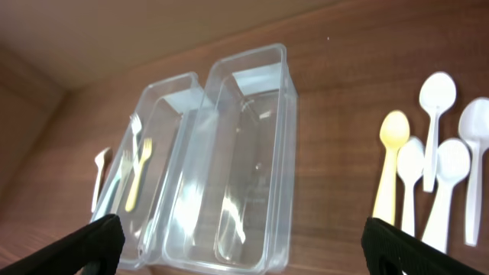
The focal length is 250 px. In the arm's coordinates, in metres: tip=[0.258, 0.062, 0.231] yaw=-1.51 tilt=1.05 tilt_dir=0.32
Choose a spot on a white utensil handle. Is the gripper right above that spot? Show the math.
White utensil handle: pixel (474, 190)
Where the gripper would land: (330, 272)
Gap right in the picture: about 0.161 m
Gap up in the picture: about 0.072 m
Picture right, in the arm's axes = (cos(yaw), sin(yaw)) = (cos(-1.51), sin(-1.51)) = (0.061, -0.998)
Picture up, in the arm's axes = (-sin(yaw), cos(yaw)) = (0.998, 0.061)
Move = gap right * picture right + gap up * picture up = 0.161 * (0.061, -0.998) + 0.072 * (0.998, 0.061) = (0.082, -0.156) m
Goal = tip + move = (0.258, 0.062) + (0.082, -0.156) = (0.340, -0.094) m
Distance to move = sqrt(0.082^2 + (-0.156)^2) = 0.176 m
Lined up (within 0.02 m)? 0.176 >= 0.02, so no
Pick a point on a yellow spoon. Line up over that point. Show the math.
Yellow spoon: pixel (394, 129)
Where the gripper would land: (330, 272)
Gap right in the picture: about 0.111 m
Gap up in the picture: about 0.162 m
Picture right, in the arm's axes = (cos(yaw), sin(yaw)) = (cos(-1.51), sin(-1.51)) = (0.061, -0.998)
Picture up, in the arm's axes = (-sin(yaw), cos(yaw)) = (0.998, 0.061)
Move = gap right * picture right + gap up * picture up = 0.111 * (0.061, -0.998) + 0.162 * (0.998, 0.061) = (0.168, -0.101) m
Goal = tip + move = (0.258, 0.062) + (0.168, -0.101) = (0.426, -0.039) m
Distance to move = sqrt(0.168^2 + (-0.101)^2) = 0.196 m
Lined up to begin with (within 0.02 m)? 0.196 >= 0.02, so no
